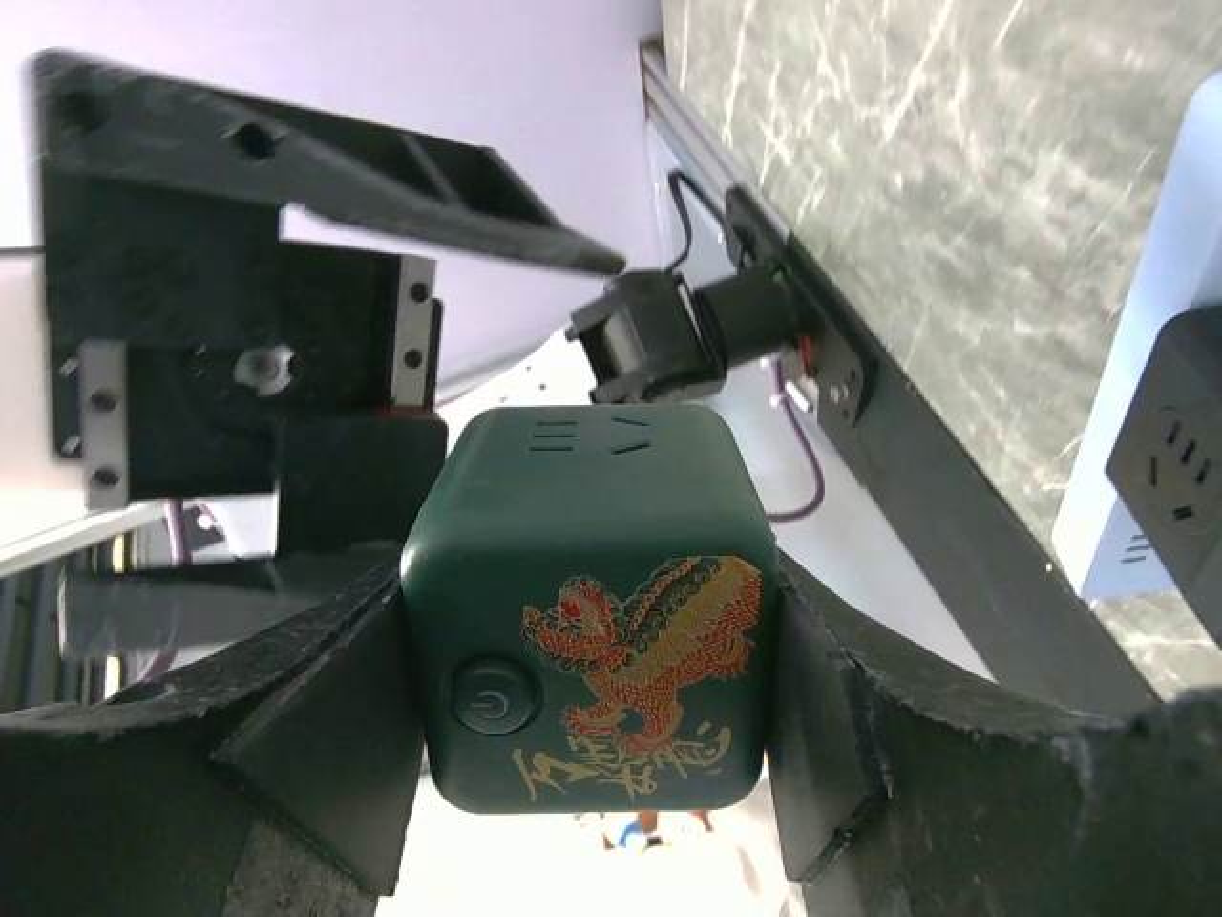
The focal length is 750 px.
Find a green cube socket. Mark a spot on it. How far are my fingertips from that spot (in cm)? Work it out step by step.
Where the fingertips would meet: at (598, 548), depth ≈ 14.9 cm
Green cube socket: at (592, 574), depth ≈ 10.6 cm
Forward = object depth − fingertip depth = 10.6 − 14.9 = -4.3 cm
Right of the fingertips ≈ 0.1 cm
Down from the fingertips ≈ -0.2 cm
Straight-line distance = √(forward² + right² + down²) = √((-4.3)² + 0.1² + (-0.2)²) = 4.3 cm
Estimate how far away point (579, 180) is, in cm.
74.3
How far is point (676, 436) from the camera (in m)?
0.14
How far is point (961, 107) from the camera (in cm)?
29.9
